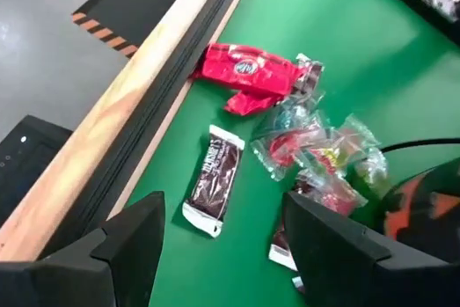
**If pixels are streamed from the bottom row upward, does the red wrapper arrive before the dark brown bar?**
no

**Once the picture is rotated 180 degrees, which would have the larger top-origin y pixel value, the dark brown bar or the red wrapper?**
the red wrapper

